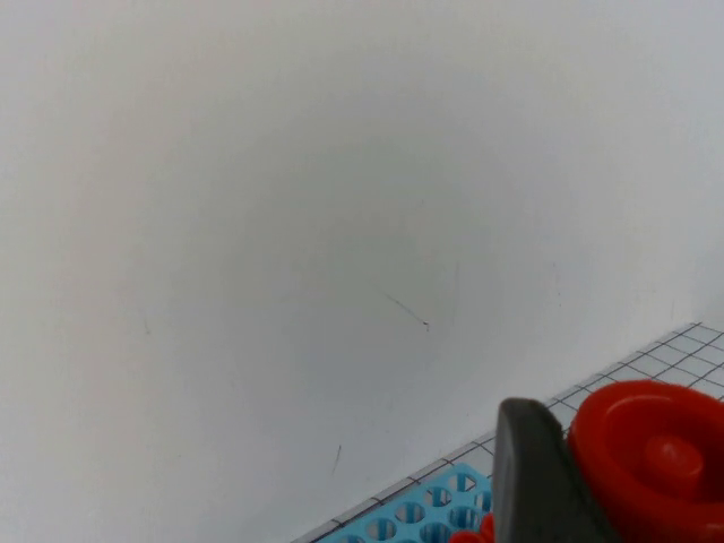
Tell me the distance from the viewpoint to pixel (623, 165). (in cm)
79 centimetres
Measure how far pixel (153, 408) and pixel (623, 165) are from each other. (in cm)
58 centimetres
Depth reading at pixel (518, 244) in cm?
71 centimetres
